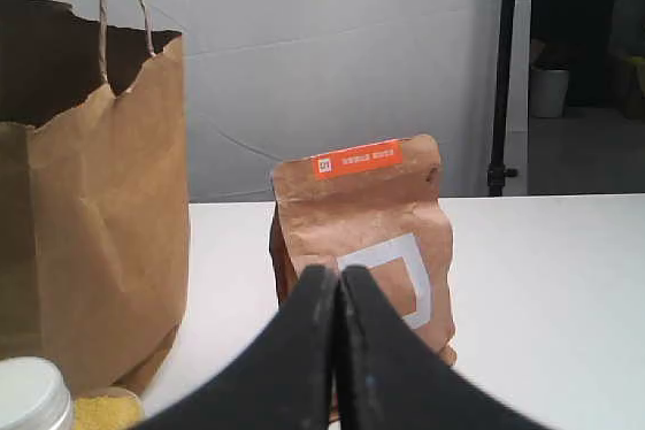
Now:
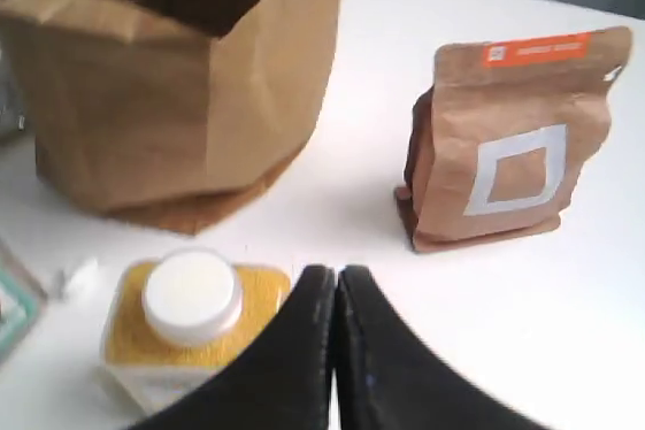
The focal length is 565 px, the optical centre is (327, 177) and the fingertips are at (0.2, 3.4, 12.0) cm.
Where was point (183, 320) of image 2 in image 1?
out of view
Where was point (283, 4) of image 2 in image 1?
[112, 134]
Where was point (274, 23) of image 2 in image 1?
[102, 144]
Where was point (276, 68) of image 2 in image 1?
[114, 206]
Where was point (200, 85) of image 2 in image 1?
[22, 196]
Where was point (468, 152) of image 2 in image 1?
[329, 267]
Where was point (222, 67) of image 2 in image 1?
[43, 166]
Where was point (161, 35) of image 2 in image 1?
out of view
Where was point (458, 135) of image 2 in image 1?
[314, 251]
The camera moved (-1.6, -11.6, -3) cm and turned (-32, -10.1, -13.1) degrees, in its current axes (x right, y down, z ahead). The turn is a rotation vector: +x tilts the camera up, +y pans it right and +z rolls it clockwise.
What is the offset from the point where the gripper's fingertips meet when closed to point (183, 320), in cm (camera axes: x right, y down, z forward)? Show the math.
In image 1: out of view, so can't triangulate
Depth ≈ 23.4 cm
Right of the camera = (x - centre x) · depth / focal length = (183 - 327) · 23.4 / 565 = -6.0 cm
Down from the camera = (y - centre y) · depth / focal length = (320 - 177) · 23.4 / 565 = 5.9 cm
Offset = (right, down, depth) - fingertips = (-6.0, 5.9, 23.4) - (0.2, 3.4, 12.0) = (-6.2, 2.5, 11.4) cm
Would closing now pinch that exact spot? no
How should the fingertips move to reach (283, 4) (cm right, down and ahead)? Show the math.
In image 1: (112, 134)
Lens distortion: small
Without the rotation = (112, 134) rotated by (32, 10.1, 13.1) degrees = (242, -275)
Parallax in y = -275 - 4 = -279 px
Pixels from centre = -275 - 177 = -452 px
Depth = (focal length · move down - pixels from centre · move ahead) / parallax = (565 · (-11.6) - (-452) · (-3)) / (-279) = (-6554 - 1356) / (-279) = -7910 / (-279) = 28.4 cm
Right of the camera = (x - centre x) · depth / focal length = (283 - 327) · 28.4 / 565 = -2.2 cm
Down from the camera = (y - centre y) · depth / focal length = (4 - 177) · 28.4 / 565 = -8.7 cm
Offset = (right, down, depth) - fingertips = (-2.2, -8.7, 28.4) - (0.2, 3.4, 12.0) = (-2.4, -12.1, 16.4) cm
Would closing now pinch that exact spot? no
